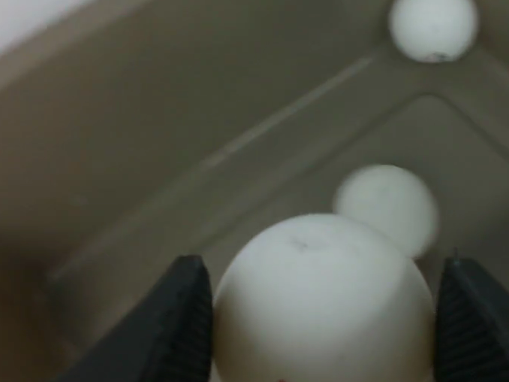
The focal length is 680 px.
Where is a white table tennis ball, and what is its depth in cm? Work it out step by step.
Position in the image: (433, 16)
Edge pixels: (389, 21), (478, 21)
Size in the image = 478 - 389 = 89 px
Real size: about 4.0 cm
Distance = focal length * real size / size in the image = 680 * 4.0 / 89 = 30.6 cm
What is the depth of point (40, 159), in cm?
24.8
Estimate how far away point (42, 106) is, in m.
0.23
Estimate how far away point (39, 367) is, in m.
0.26
